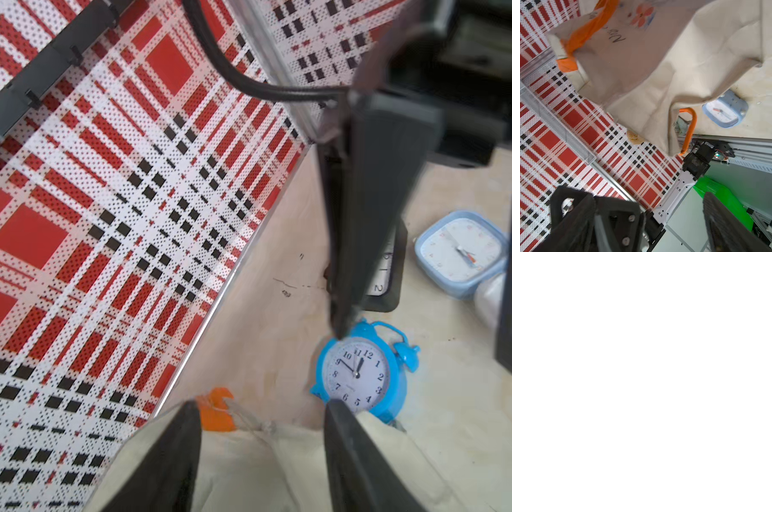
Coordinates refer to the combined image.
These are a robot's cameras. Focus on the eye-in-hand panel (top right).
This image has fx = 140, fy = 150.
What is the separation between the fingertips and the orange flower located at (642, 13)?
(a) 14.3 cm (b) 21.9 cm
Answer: (b)
